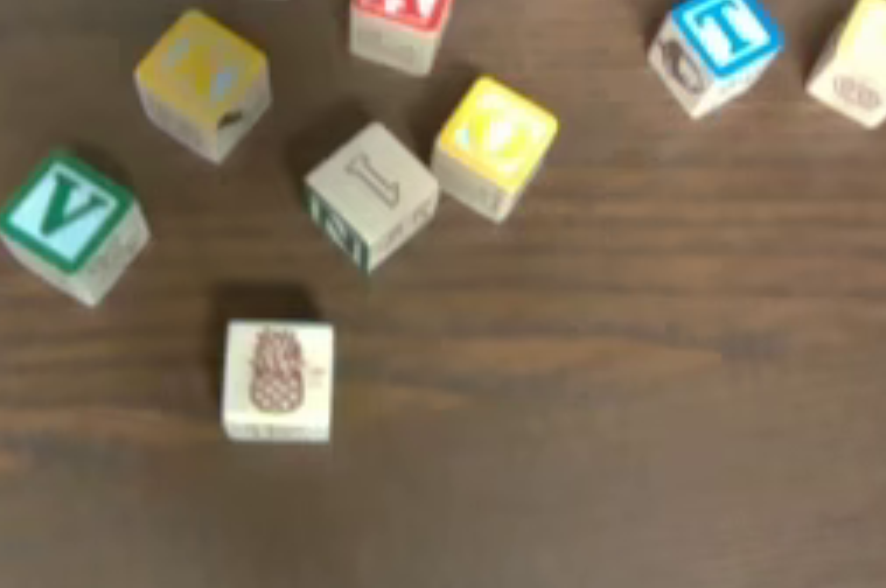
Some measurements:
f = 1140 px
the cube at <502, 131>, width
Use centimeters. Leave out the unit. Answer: 3.2
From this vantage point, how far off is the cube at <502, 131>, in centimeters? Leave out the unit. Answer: 36.0
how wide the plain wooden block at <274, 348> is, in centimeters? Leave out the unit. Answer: 3.0
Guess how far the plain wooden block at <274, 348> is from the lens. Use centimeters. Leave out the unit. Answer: 32.7
